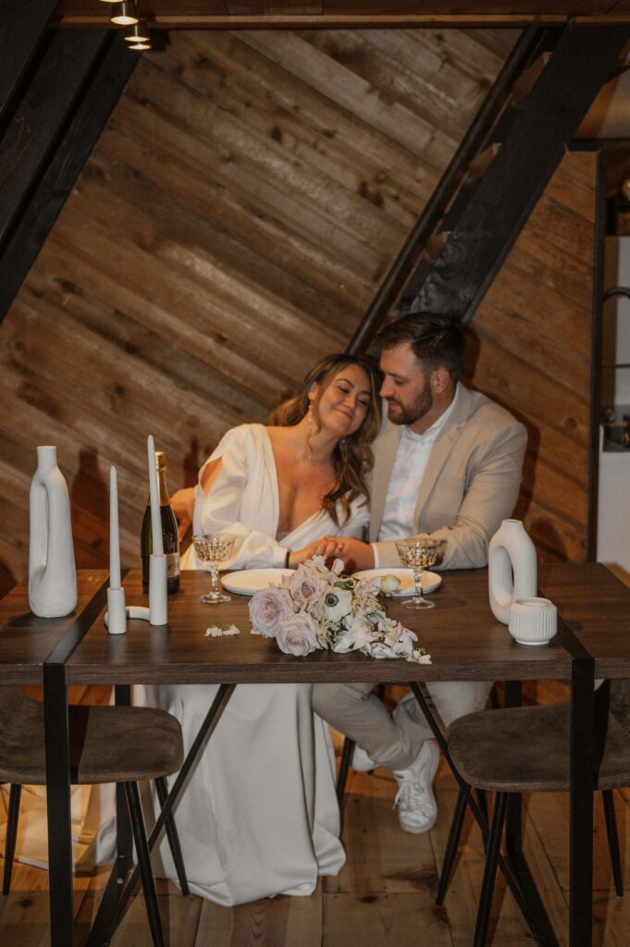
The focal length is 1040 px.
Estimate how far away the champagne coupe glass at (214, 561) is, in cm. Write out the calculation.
Edge pixels: (213, 533), (213, 604)
Real span ≈ 16.5 cm
Apparent span = 604 - 533 = 71 px
Depth = focal length × real span / apparent span = 1040 × 16.5 / 71 = 241.7 cm
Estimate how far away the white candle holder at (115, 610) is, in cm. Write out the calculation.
Edge pixels: (115, 588), (115, 634)
Real span ≈ 10.3 cm
Apparent span = 634 - 588 = 46 px
Depth = focal length × real span / apparent span = 1040 × 10.3 / 46 = 232.9 cm
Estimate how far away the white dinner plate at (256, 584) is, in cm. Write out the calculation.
Edge pixels: (221, 582), (291, 573)
Real span ≈ 17.9 cm
Apparent span = √((291 - 221)² + (582 - 573)²) = 71 px
Depth = focal length × real span / apparent span = 1040 × 17.9 / 71 = 262.2 cm
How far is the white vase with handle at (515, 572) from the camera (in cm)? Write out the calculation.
Edge pixels: (507, 519), (507, 625)
Real span ≈ 23.6 cm
Apparent span = 625 - 519 = 106 px
Depth = focal length × real span / apparent span = 1040 × 23.6 / 106 = 231.5 cm
